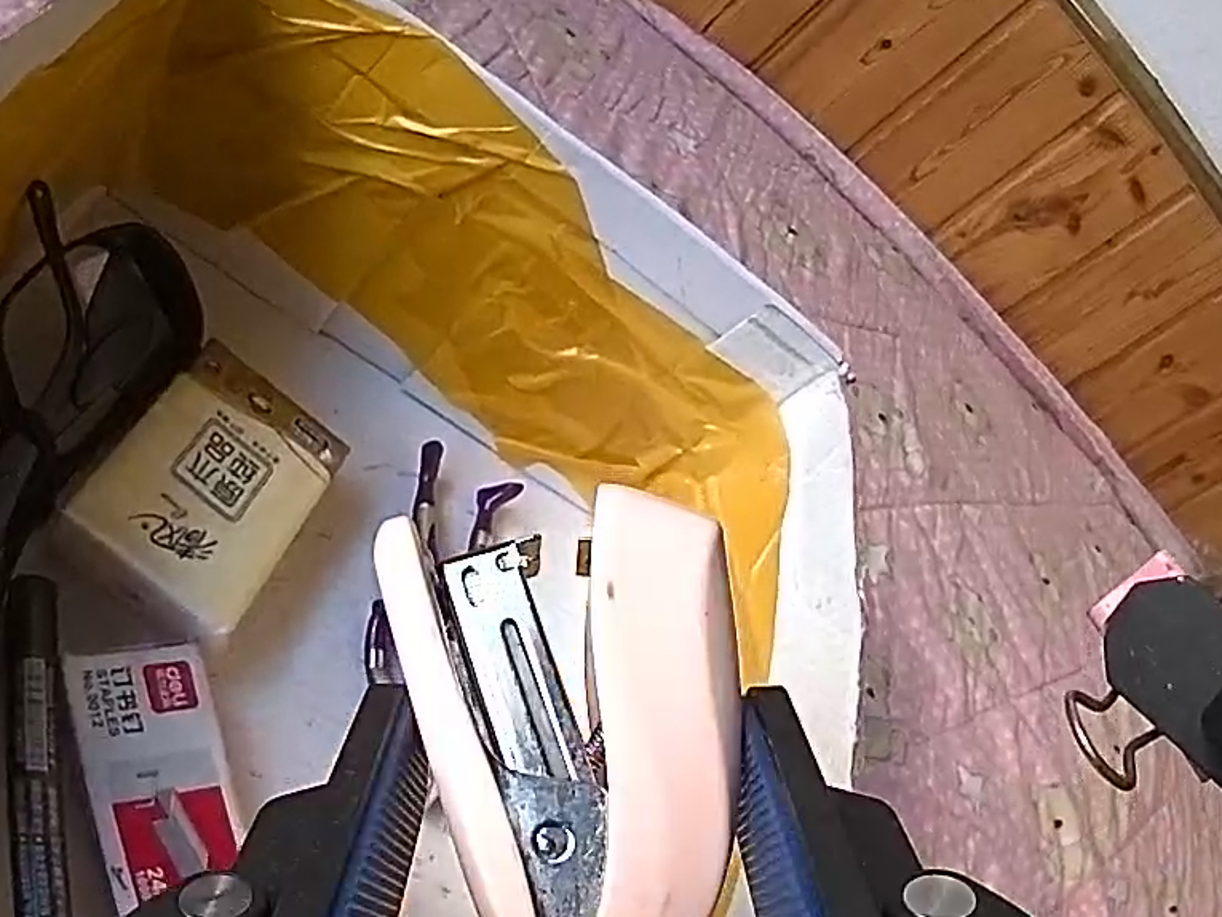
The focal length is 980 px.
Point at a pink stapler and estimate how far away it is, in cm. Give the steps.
Pixel: (606, 834)
Edge pixels: (427, 757), (739, 716)
Span in the image = √((739 - 427)² + (757 - 716)²) = 315 px
Real span ≈ 3.6 cm
Depth = focal length · real span / span in the image = 980 · 3.6 / 315 = 11.2 cm
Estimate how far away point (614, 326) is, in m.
0.300
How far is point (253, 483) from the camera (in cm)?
25.5
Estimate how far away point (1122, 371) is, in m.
0.705
